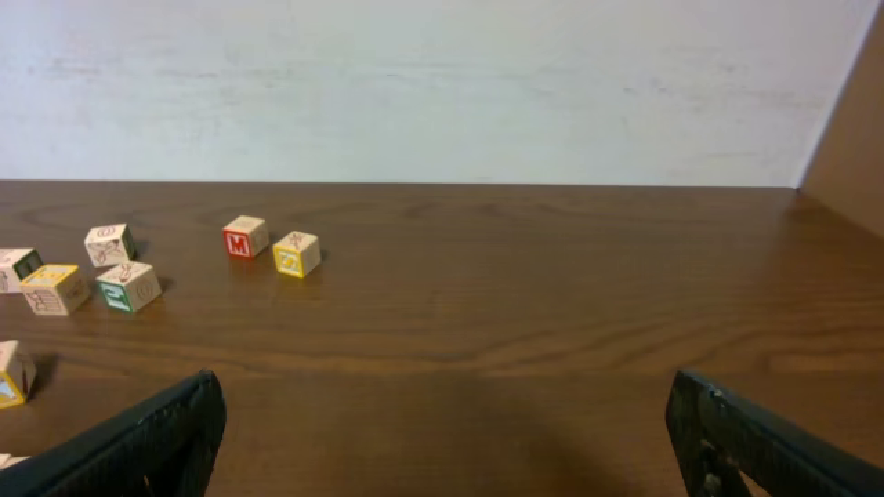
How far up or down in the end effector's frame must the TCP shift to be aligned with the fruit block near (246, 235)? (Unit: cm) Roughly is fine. down 10 cm
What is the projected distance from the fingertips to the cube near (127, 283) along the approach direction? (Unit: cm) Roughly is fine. 24 cm
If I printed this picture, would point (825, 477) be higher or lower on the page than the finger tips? lower
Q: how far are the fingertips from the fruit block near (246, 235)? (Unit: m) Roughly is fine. 0.38 m
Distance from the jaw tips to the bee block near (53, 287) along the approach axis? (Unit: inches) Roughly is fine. 9 in
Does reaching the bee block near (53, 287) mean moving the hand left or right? left
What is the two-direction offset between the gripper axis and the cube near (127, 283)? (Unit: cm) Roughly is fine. left 25 cm and down 10 cm
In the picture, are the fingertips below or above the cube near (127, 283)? below
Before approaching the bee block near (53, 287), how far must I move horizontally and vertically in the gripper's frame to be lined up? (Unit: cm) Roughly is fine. left 31 cm and down 10 cm
